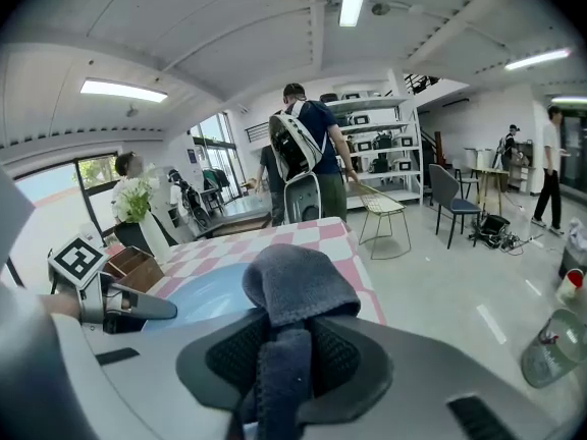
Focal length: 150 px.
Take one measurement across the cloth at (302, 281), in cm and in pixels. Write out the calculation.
Real size ≈ 6.7 cm
Opposite edges: (245, 293), (342, 274)
Size in pixels = √((342 - 245)² + (293 - 274)²) = 99 px
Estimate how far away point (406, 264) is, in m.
1.21
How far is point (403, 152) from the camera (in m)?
2.15
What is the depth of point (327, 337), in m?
0.07
